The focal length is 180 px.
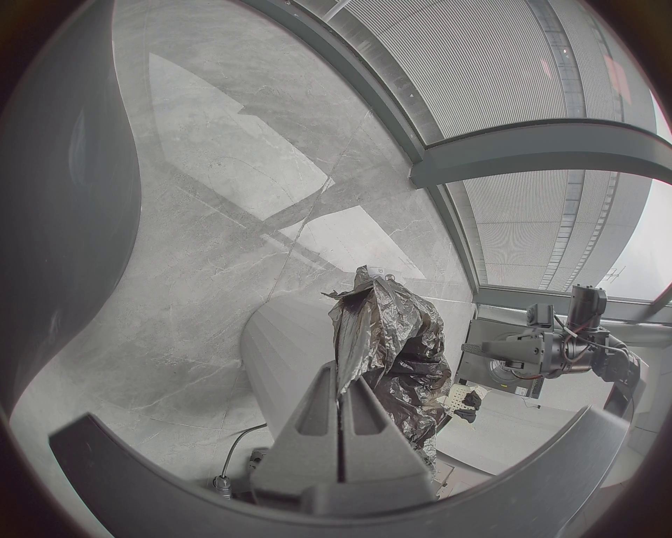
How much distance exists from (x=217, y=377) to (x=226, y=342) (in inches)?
2.75

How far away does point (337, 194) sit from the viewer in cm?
39.5

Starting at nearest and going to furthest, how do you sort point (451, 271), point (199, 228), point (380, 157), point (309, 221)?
point (199, 228)
point (309, 221)
point (380, 157)
point (451, 271)

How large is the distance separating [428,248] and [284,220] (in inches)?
24.47

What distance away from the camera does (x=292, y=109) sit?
31.0 centimetres

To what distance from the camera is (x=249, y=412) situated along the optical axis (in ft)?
0.93

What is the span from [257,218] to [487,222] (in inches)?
43.77

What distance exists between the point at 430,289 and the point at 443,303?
238 mm

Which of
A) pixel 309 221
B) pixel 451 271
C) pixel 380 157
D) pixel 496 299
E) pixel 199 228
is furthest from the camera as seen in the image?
pixel 496 299

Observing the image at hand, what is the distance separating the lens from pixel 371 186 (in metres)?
0.47

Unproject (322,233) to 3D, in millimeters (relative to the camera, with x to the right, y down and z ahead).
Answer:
(-27, -74, 374)

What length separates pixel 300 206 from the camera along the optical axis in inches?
13.31

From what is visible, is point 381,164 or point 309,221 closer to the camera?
point 309,221

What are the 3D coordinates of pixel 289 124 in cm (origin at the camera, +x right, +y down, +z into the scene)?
(-9.6, -30.1, 31.0)

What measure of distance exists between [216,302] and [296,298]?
0.15 meters

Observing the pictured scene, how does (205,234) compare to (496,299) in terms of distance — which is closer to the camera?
(205,234)

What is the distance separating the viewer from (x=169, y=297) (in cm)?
20.7

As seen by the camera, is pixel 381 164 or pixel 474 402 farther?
pixel 474 402

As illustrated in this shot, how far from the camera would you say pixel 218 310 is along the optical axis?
0.837 ft

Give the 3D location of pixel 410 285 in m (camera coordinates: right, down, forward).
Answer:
(0.267, 0.059, 0.623)

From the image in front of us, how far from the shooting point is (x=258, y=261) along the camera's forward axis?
0.967ft

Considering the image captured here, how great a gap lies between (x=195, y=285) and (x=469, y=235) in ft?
4.25

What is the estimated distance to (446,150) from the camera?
0.50 meters
